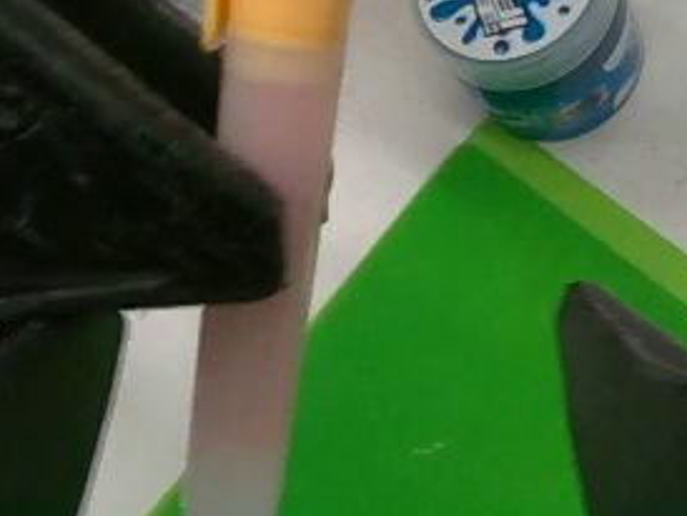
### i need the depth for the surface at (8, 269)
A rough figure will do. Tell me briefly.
From the viewpoint of this photo, the surface at (8, 269) is 12 cm away.

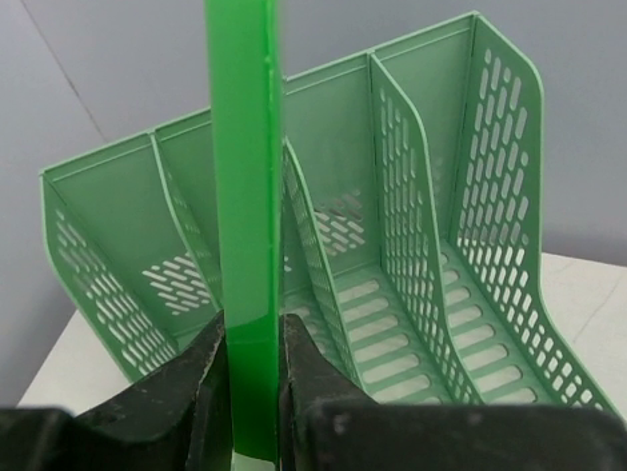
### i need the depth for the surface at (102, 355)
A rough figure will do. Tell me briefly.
From the viewpoint of this photo, the surface at (102, 355) is 57 cm away.

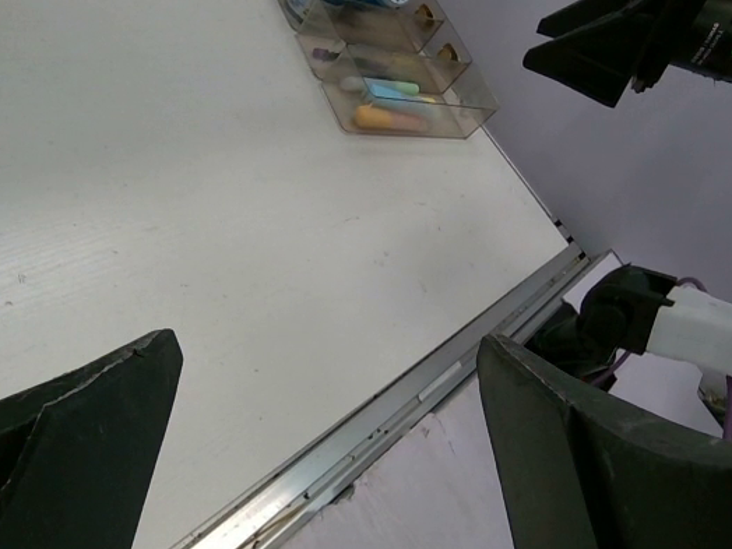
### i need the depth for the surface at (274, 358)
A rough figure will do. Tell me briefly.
From the viewpoint of this photo, the surface at (274, 358) is 44 cm away.

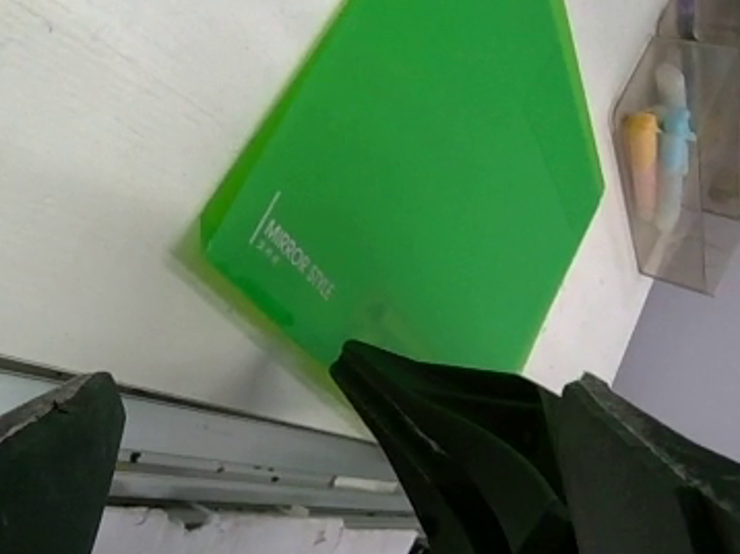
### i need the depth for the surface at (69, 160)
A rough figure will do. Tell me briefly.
From the viewpoint of this photo, the surface at (69, 160) is 23 cm away.

